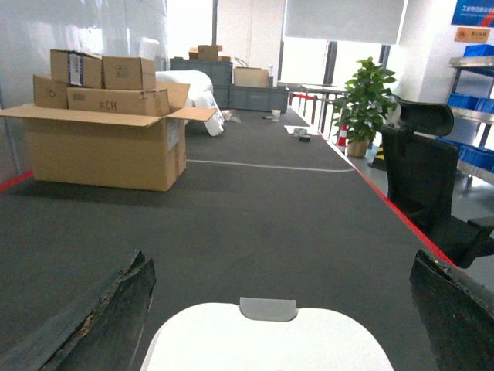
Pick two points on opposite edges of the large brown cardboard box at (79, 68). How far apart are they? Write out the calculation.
Actual size ≈ 15.9 cm
Edge pixels: (50, 64), (102, 72)
Size in pixels = √((102 − 50)² + (72 − 64)²) = 53 px
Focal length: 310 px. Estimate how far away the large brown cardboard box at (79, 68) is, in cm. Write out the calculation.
Depth = focal length × actual size ÷ size in pixels = 310 × 15.9 ÷ 53 = 93.0 cm
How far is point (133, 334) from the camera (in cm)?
8.8
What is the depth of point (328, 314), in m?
0.349
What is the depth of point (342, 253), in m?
0.775
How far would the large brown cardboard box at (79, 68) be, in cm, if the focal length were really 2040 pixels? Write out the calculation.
Depth = focal length × actual size ÷ size in pixels = 2040 × 15.9 ÷ 53 = 612.0 cm
